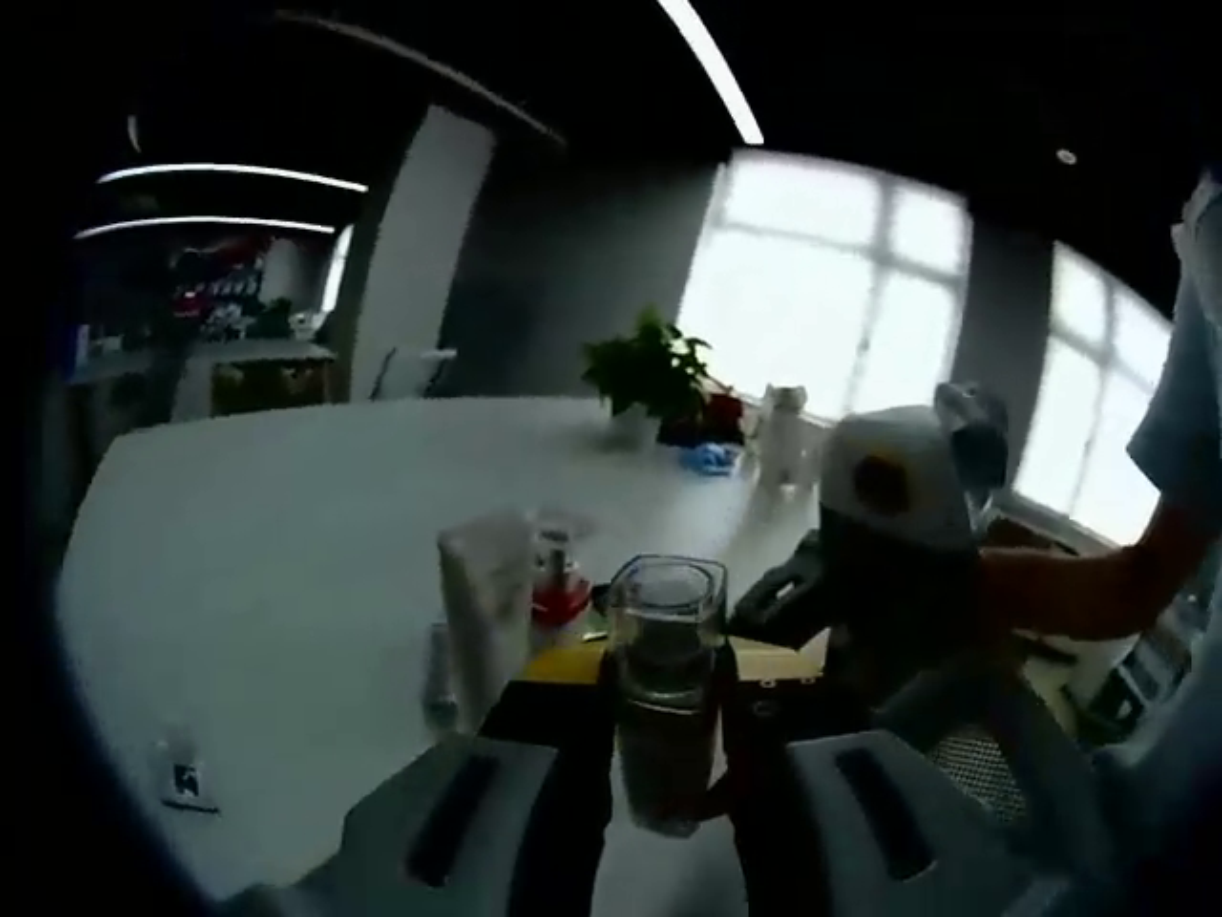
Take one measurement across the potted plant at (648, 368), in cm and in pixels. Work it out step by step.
Real span ≈ 27.6 cm
Opposite edges: (630, 336), (680, 422)
Span in the image = √((680 - 630)² + (422 - 336)²) = 99 px
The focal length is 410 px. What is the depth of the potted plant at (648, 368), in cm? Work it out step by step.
Distance from the camera = focal length · real span / span in the image = 410 · 27.6 / 99 = 114.3 cm
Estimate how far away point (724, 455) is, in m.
1.02
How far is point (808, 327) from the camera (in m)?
2.13
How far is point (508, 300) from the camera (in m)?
2.79
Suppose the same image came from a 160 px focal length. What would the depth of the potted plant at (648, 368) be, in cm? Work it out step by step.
Distance from the camera = focal length · real span / span in the image = 160 · 27.6 / 99 = 44.6 cm
